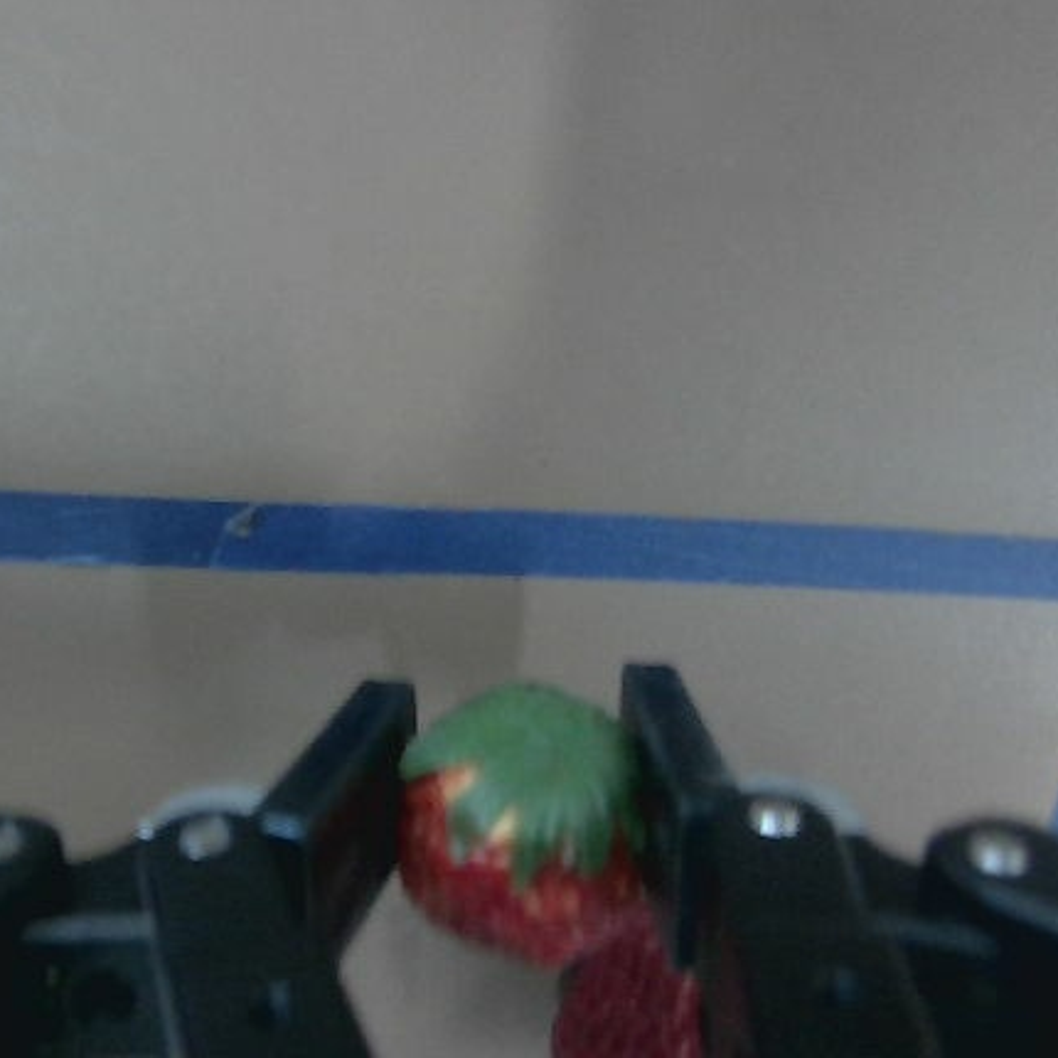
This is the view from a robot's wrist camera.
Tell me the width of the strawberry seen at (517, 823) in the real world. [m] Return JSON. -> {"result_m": 0.029}
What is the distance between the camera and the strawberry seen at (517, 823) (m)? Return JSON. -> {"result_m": 0.138}
